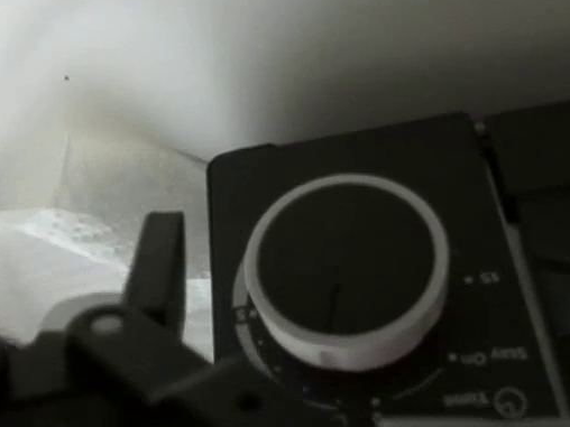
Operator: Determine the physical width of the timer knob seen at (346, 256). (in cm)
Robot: 4.3 cm
